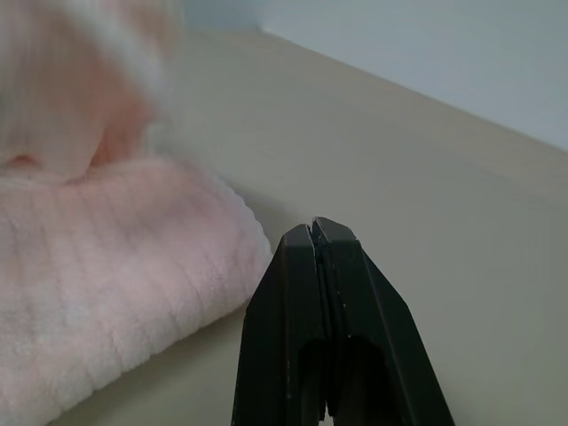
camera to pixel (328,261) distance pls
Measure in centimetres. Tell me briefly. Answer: The distance from the camera to pixel (328,261) is 7.1 cm.
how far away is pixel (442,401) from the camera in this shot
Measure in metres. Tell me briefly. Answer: Along the camera's viewing axis, pixel (442,401) is 0.054 m out.
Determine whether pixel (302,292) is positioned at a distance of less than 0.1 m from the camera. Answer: Yes.
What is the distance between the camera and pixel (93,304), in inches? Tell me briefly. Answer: Along the camera's viewing axis, pixel (93,304) is 4.8 in out.
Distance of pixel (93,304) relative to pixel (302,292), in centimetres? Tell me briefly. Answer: The estimated distance from pixel (93,304) to pixel (302,292) is 9.0 cm.
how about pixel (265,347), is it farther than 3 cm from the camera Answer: Yes.
